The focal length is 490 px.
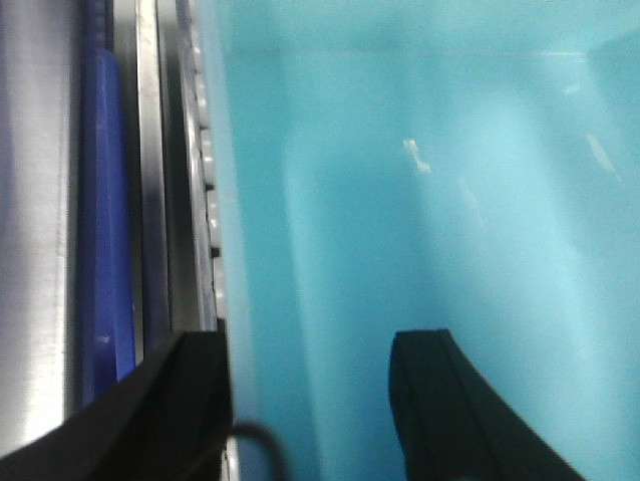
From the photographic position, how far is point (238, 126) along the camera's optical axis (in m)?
0.22

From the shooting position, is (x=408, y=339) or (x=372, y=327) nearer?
(x=408, y=339)

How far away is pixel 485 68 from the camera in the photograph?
0.773 feet

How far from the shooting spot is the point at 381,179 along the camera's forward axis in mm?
217

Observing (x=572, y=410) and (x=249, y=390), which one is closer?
(x=249, y=390)

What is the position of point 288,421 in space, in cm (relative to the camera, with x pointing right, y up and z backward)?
(-1.4, -7.7, -21.6)

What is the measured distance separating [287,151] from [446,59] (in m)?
0.09

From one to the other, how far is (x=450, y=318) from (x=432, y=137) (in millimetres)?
80

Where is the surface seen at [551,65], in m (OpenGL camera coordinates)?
(0.112, 0.085, -0.242)

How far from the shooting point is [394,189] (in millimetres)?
216

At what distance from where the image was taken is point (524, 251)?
21.9 cm

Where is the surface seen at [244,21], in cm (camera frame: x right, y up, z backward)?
(-3.2, 9.2, -20.4)

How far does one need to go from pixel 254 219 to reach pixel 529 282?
12.3cm

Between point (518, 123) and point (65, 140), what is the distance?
21.0cm

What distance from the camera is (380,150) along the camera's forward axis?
0.22 metres

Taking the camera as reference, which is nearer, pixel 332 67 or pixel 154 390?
pixel 154 390

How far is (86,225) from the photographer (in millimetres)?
222

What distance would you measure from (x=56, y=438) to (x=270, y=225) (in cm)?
15.3

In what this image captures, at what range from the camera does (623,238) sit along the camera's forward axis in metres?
0.23

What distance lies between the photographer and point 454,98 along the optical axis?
0.23 meters

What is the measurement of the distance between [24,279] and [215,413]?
0.509ft
